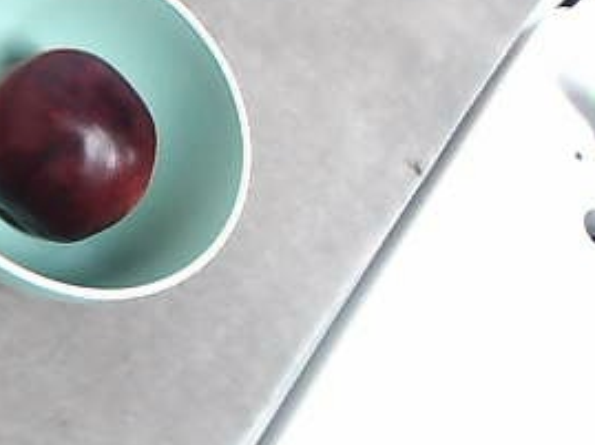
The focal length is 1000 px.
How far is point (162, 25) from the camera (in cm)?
35.5
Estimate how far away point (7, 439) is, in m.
0.34
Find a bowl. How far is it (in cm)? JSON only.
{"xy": [204, 231], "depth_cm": 34.4}
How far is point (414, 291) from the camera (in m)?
0.44
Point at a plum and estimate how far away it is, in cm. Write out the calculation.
Pixel: (63, 142)
Edges: (5, 78), (128, 214)
Apparent size = √((128 - 5)² + (214 - 78)²) = 183 px
Real size ≈ 5.8 cm
Depth = focal length · real size / apparent size = 1000 · 5.8 / 183 = 31.7 cm
